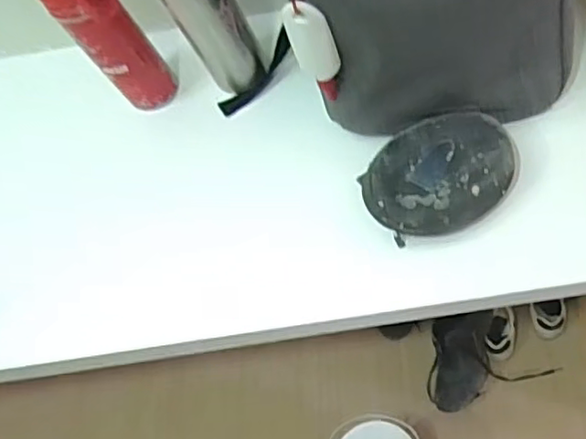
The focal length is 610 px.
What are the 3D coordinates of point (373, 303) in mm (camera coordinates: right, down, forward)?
(196, 202, 1469)

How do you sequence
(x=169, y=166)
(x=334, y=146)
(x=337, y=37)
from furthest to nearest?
(x=334, y=146)
(x=169, y=166)
(x=337, y=37)

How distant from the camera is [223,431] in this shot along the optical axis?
1.49m

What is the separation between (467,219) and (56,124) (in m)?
0.87

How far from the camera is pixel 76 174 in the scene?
128.7 centimetres

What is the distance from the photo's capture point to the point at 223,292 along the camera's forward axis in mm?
1408

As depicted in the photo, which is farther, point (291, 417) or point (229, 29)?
point (291, 417)

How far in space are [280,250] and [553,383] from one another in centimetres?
70.4

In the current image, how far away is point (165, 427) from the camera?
1.53m

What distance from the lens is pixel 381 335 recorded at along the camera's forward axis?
1.46 m

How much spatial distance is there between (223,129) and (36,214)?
1.402 feet

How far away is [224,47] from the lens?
0.84 meters

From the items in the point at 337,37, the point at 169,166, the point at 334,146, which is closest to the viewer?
the point at 337,37

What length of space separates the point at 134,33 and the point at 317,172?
742mm

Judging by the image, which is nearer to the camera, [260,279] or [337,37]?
[337,37]

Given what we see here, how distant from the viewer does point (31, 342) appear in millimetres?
1203

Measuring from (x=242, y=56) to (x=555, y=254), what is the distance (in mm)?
721

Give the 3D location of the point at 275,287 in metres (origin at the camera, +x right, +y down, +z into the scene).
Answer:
(-0.030, 0.160, 1.464)

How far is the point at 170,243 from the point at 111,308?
0.17m

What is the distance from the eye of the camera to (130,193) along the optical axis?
52.79 inches

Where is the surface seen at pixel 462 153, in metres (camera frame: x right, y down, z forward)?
(0.192, -0.076, 0.681)

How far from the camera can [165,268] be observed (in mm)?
1374

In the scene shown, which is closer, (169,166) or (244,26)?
(244,26)
